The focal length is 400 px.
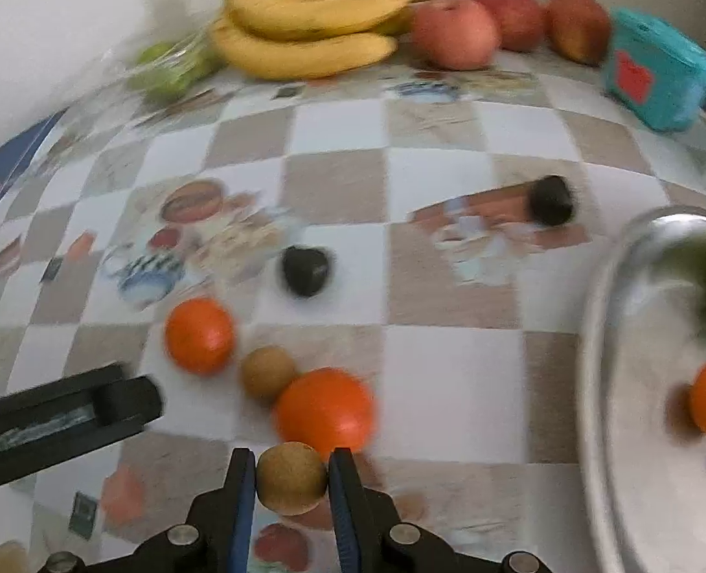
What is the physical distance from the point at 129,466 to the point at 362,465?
4.74 inches

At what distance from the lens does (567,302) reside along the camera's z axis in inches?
7.17

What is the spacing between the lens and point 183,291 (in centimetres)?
21.8

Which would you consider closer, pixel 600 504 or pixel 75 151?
pixel 600 504

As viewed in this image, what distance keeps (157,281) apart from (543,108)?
0.303 metres

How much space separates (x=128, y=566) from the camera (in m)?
0.057

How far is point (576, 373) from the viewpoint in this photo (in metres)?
0.163

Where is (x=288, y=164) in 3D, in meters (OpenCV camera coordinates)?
(-0.040, -0.082, 0.256)

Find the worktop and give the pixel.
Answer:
(451, 366)

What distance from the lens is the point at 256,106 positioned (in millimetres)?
303

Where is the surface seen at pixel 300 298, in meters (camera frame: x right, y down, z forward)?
(-0.027, 0.006, 0.202)

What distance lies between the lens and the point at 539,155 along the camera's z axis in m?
0.234

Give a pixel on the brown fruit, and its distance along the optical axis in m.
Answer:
(290, 478), 0.104 m

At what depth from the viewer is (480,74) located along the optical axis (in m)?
0.292

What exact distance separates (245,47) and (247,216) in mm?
191

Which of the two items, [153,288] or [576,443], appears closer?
[576,443]

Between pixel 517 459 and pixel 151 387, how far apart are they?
15.7 cm

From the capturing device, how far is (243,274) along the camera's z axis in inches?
8.52

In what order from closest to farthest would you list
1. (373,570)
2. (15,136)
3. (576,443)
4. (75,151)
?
(373,570) < (576,443) < (75,151) < (15,136)
